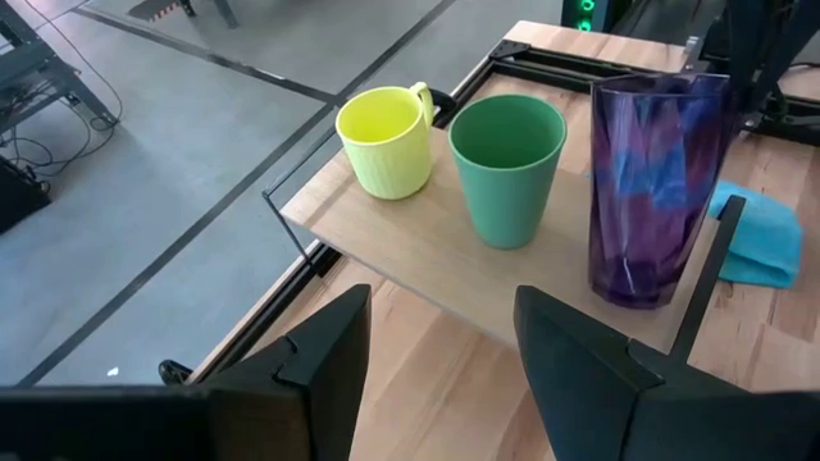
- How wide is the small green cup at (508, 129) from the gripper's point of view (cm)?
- 7.9 centimetres
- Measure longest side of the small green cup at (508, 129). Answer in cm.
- 12.4 centimetres
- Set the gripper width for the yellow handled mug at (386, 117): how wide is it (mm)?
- 80 millimetres
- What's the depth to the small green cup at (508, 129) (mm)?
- 349 millimetres
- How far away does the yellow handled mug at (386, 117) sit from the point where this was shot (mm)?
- 437 millimetres
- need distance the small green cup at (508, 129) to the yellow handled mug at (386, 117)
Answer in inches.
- 5.7 inches
